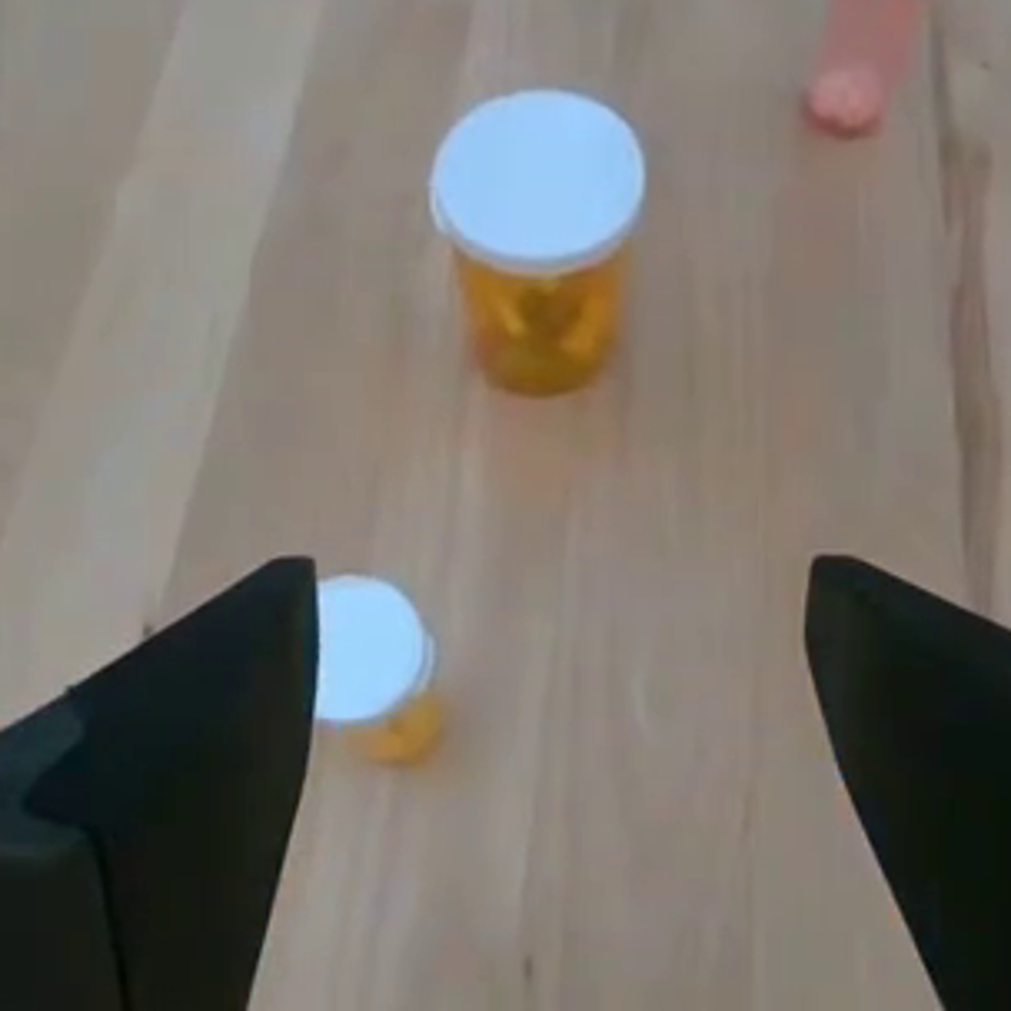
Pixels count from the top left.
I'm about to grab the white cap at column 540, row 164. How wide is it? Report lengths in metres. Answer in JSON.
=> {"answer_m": 0.044}
